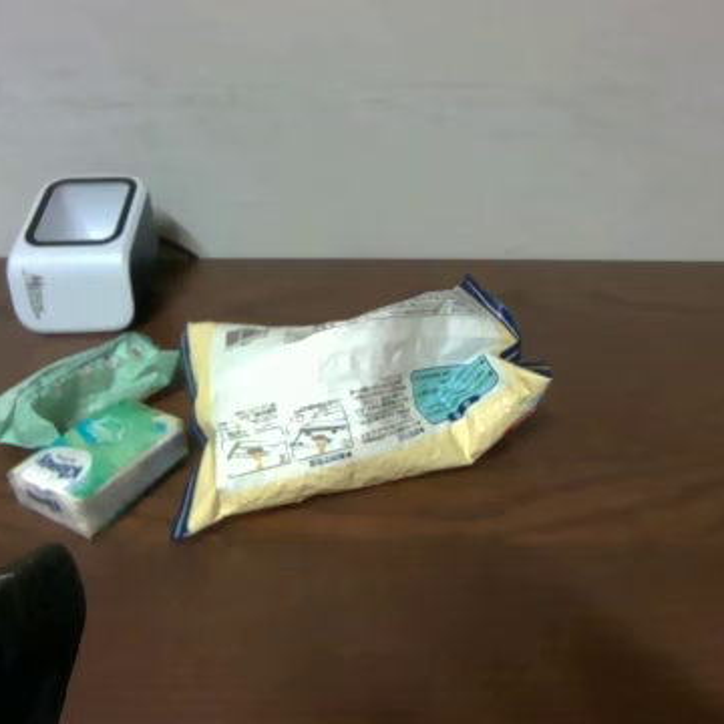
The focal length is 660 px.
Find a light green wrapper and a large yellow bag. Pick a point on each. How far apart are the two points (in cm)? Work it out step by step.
Light green wrapper: pixel (115, 373), depth ≈ 39.3 cm
Large yellow bag: pixel (365, 401), depth ≈ 33.2 cm
Difference in the image plane ≈ 15.5 cm
Depth difference = 39.3 - 33.2 = 6.1 cm
Total distance = √(difference in the image plane² + depth difference²) = √(15.5² + 6.1²) = 16.7 cm
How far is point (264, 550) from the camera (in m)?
0.309
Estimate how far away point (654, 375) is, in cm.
43.7
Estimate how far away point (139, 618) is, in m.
0.277
